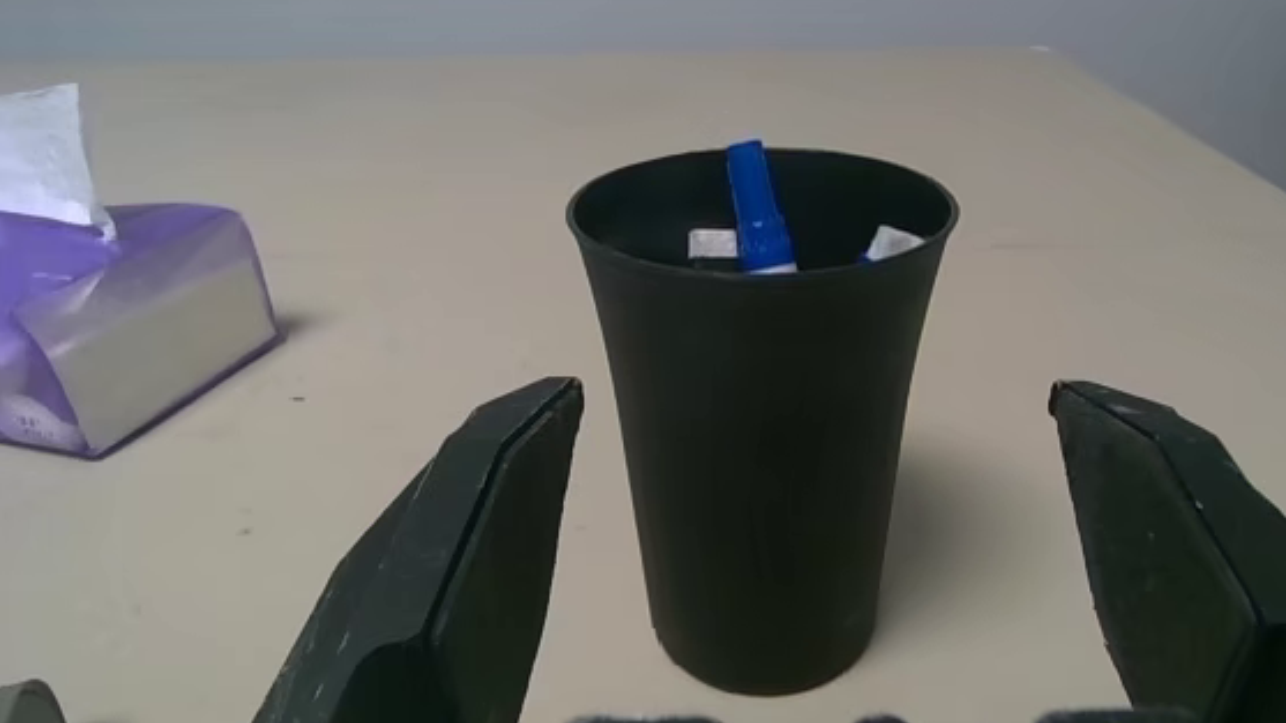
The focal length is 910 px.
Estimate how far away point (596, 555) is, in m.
0.262
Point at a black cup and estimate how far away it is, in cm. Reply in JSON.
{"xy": [758, 451], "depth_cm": 18.2}
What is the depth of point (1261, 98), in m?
1.413
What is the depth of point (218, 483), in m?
0.299
